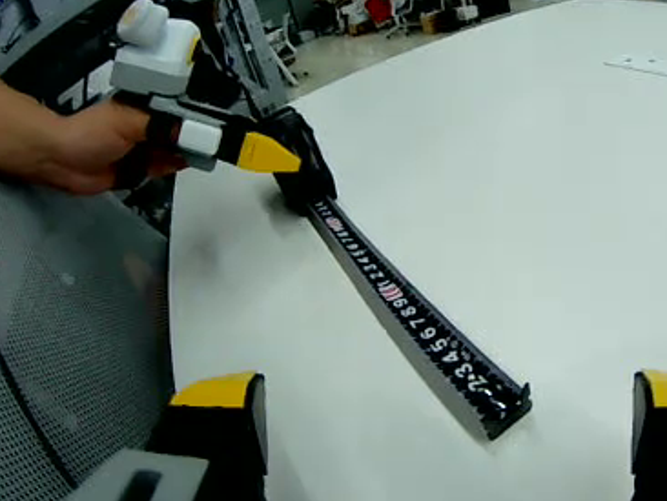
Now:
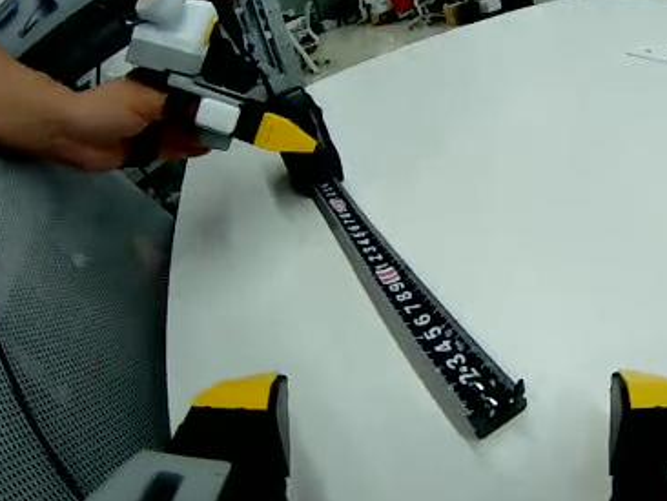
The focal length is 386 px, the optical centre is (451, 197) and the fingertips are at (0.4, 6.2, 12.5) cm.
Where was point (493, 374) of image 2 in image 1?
[500, 380]
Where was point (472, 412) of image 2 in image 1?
[484, 416]
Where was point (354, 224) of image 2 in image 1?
[352, 243]
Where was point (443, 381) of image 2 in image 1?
[453, 389]
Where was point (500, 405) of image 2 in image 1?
[508, 408]
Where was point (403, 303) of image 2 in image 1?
[408, 318]
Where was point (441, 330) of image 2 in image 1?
[447, 342]
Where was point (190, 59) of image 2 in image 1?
[172, 80]
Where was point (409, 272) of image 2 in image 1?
[411, 288]
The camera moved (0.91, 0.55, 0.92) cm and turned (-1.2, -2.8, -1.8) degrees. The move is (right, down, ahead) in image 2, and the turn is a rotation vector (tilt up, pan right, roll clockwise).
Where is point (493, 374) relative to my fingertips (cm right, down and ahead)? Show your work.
Match in image 1: (500, 380)
Lens distortion: noticeable, but triangulation still works here
Corrected for the turn = (500, 380) rotated by (1.2, 2.8, 1.8) degrees = (513, 373)
Parallax in x = 513 - 493 = 20 px
Pixels from centre = 513 - 451 = 62 px
Depth = (focal length · move right - pixels from centre · move ahead) / parallax = (386 · 0.91 - 62 · 0.92) / 20 = (351.26 - 57.04) / 20 = 294.22 / 20 = 14.7 cm
Right of the camera ≈ 1.8 cm
Down from the camera ≈ 7.3 cm
From the fingertips = (right, down, depth) - fingertips = (1.8, 7.3, 14.7) - (0.4, 6.2, 12.5) = (1.4, 1.1, 2.2) cm
If I closed now, would that point be between the fingertips? no
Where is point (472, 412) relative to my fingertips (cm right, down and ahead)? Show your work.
Match in image 1: (484, 416)
Lens distortion: noticeable, but triangulation still works here
Corrected for the turn = (484, 416) rotated by (1.2, 2.8, 1.8) degrees = (496, 408)
Parallax in x = 496 - 472 = 24 px
Pixels from centre = 496 - 451 = 45 px
Depth = (focal length · move right - pixels from centre · move ahead) / parallax = (386 · 0.91 - 45 · 0.92) / 24 = (351.26 - 41.4) / 24 = 309.86 / 24 = 12.9 cm
Right of the camera ≈ 0.8 cm
Down from the camera ≈ 8.1 cm
From the fingertips = (right, down, depth) - fingertips = (0.8, 8.1, 12.9) - (0.4, 6.2, 12.5) = (0.4, 1.9, 0.4) cm
If I closed now, would that point be between the fingertips? no
